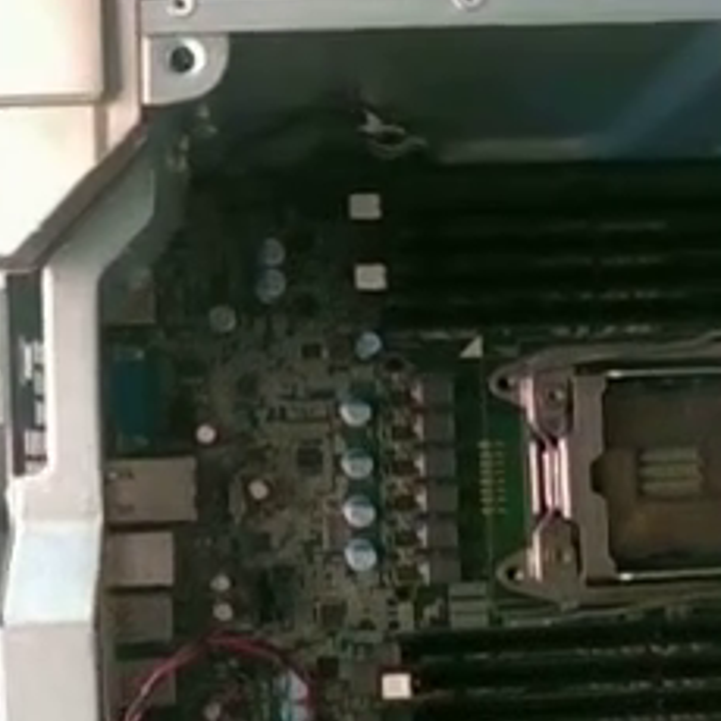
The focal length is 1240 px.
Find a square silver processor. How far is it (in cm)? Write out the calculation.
Position in the image: (669, 449)
Endpoints: (663, 345), (671, 599)
Apparent size = sqrt((671 - 663)^2 + (599 - 345)^2) = 254 px
Physical size ≈ 7.4 cm
Distance from the camera = focal length * physical size / apparent size = 1240 * 7.4 / 254 = 36.1 cm
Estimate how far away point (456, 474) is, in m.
0.360
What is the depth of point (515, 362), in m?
0.361
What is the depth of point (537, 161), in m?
0.359
